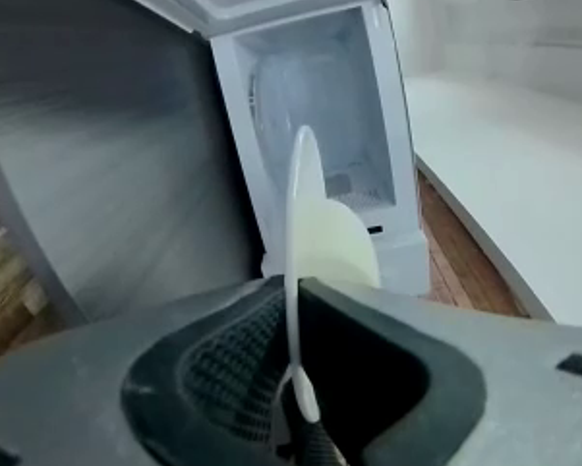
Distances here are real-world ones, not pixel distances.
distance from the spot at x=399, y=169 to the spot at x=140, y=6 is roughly thirty-seven centimetres
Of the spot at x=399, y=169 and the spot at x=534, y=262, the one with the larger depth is the spot at x=534, y=262.
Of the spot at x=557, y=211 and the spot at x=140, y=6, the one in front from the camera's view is the spot at x=140, y=6.
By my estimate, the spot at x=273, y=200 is forty-three centimetres from the camera.
